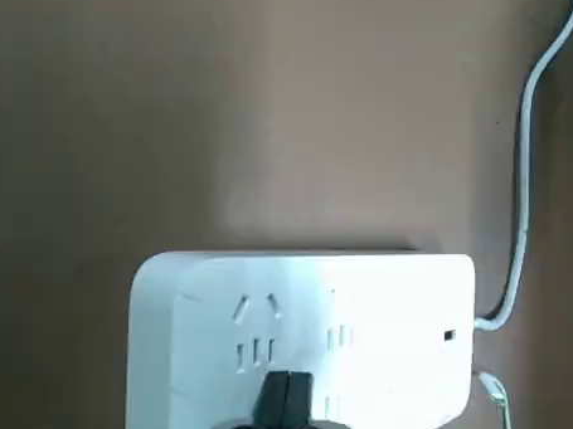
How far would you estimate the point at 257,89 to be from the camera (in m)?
0.192

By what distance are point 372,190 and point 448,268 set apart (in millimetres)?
55

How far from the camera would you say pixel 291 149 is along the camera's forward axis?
8.05 inches

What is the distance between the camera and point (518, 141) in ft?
1.226

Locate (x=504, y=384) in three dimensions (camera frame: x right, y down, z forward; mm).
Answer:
(170, 132, 364)

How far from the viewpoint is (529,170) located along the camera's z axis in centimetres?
39.2

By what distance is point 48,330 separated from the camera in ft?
0.454

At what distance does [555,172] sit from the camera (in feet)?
1.443

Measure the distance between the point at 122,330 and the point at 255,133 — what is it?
0.086 m

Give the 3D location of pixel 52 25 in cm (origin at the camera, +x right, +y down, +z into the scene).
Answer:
(-6.4, -5.2, 14.1)

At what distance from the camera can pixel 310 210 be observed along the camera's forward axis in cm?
21.2

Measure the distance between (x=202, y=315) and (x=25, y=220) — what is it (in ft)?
0.175

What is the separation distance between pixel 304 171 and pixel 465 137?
0.152 meters

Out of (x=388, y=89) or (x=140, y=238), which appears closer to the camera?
(x=140, y=238)

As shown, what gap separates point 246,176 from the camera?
18.8cm

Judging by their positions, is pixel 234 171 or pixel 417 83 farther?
pixel 417 83

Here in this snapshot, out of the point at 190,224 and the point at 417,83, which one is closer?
the point at 190,224

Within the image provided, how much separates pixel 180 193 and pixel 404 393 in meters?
0.130

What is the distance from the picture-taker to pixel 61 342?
0.141m

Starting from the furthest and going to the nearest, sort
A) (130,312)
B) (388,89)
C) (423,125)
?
(423,125), (388,89), (130,312)

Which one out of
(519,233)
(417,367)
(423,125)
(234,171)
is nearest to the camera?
(234,171)

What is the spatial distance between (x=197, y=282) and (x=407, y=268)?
107 millimetres

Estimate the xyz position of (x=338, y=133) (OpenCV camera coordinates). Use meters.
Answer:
(0.024, -0.037, 0.225)
